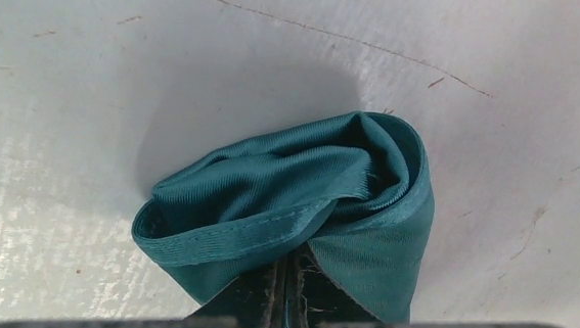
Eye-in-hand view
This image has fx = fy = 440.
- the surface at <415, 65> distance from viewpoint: 13.6 centimeters
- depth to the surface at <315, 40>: 11.6 centimeters
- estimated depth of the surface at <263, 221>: 11.0 centimeters
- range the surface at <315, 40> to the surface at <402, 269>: 9.3 centimeters
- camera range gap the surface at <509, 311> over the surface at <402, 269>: 15.1 centimeters
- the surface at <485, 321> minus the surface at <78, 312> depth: 16.7 centimeters
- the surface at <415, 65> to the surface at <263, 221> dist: 6.8 centimeters
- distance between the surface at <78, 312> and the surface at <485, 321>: 27.3 centimeters
